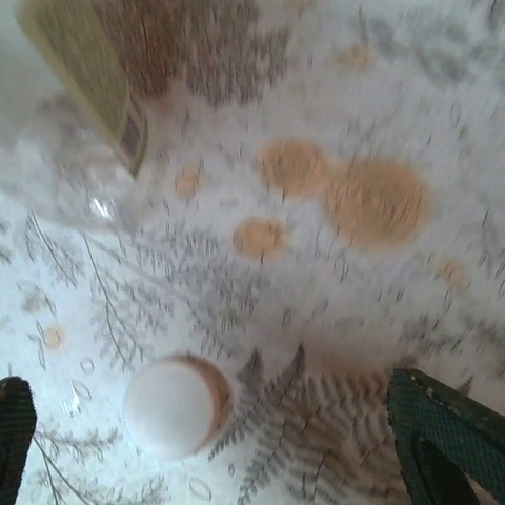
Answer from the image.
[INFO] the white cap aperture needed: 0.040 meters
